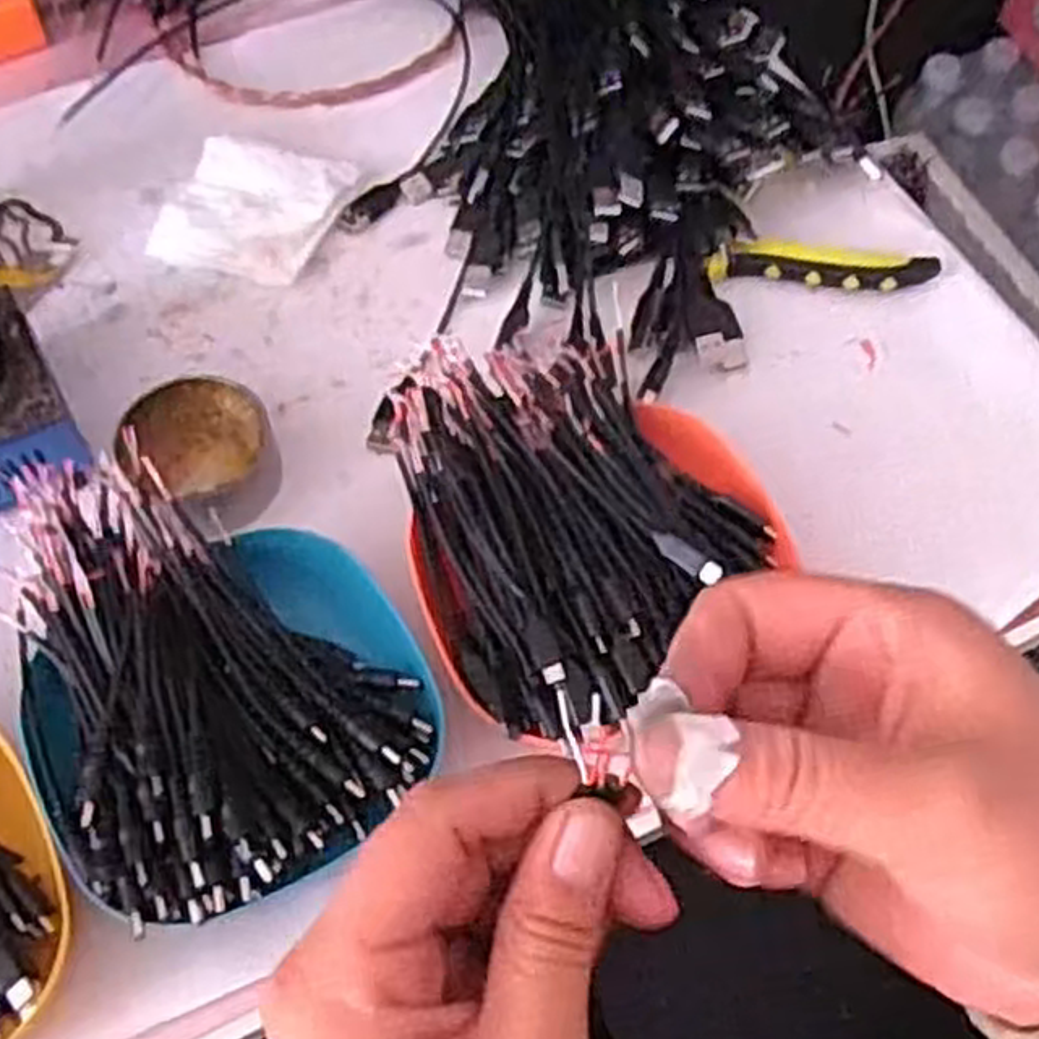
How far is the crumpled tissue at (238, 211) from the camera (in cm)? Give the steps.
Edges: (145, 253), (357, 171)
Real span across the view ≈ 11.1 cm
Span in the image = sqrt((357 - 145)^2 + (253 - 171)^2) = 227 px
Focal length ≈ 1180 px
Depth = focal length * real span / span in the image = 1180 * 11.1 / 227 = 57.7 cm
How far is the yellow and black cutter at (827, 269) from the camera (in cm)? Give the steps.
Edges: (715, 258), (935, 278)
Real span across the view ≈ 10.2 cm
Span in the image = sqrt((935 - 715)^2 + (278 - 258)^2) = 221 px
Depth = focal length * real span / span in the image = 1180 * 10.2 / 221 = 54.5 cm
